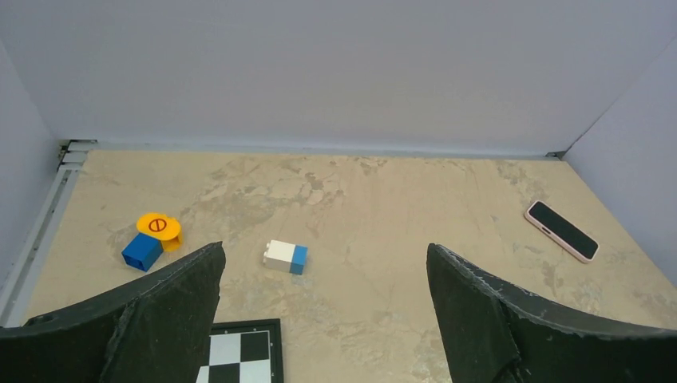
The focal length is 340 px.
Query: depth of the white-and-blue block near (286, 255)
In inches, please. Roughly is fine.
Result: 20 in.
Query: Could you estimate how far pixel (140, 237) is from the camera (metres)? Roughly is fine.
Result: Roughly 0.48 m.
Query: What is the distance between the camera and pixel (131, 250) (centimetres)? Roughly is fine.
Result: Estimated at 47 cm.
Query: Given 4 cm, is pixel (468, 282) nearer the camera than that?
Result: no
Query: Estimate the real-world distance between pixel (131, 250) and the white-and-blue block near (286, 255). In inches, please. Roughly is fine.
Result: roughly 8 in
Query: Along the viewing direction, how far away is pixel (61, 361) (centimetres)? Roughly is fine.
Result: That's 6 cm.
